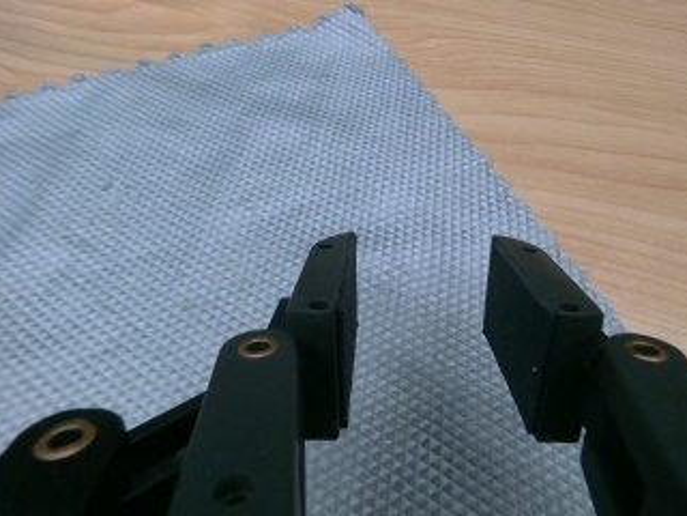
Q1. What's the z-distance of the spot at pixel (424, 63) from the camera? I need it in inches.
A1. approximately 8.0 in

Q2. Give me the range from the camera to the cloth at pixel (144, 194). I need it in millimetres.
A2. approximately 169 mm

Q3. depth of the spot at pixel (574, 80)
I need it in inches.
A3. approximately 7.5 in

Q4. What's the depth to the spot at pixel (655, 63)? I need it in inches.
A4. approximately 7.6 in

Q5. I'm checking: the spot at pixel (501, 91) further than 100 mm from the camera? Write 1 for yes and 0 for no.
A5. 1

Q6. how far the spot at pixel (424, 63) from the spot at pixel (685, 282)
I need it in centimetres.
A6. approximately 13.6 cm

